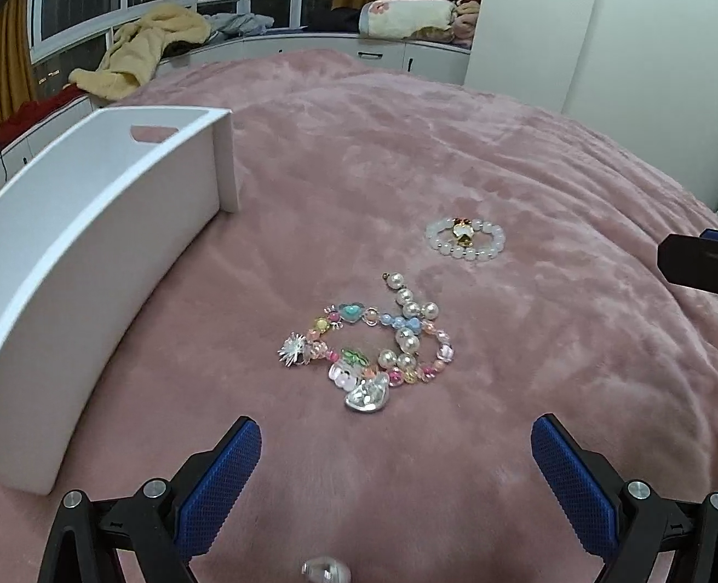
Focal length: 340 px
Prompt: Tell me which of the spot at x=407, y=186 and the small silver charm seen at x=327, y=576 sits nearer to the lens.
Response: the small silver charm seen at x=327, y=576

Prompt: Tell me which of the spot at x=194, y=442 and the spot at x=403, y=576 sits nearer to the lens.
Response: the spot at x=403, y=576

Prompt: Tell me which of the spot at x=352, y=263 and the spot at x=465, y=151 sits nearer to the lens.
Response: the spot at x=352, y=263

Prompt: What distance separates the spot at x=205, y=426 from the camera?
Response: approximately 6.5 inches

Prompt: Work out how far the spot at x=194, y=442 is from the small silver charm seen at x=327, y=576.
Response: approximately 4.0 inches

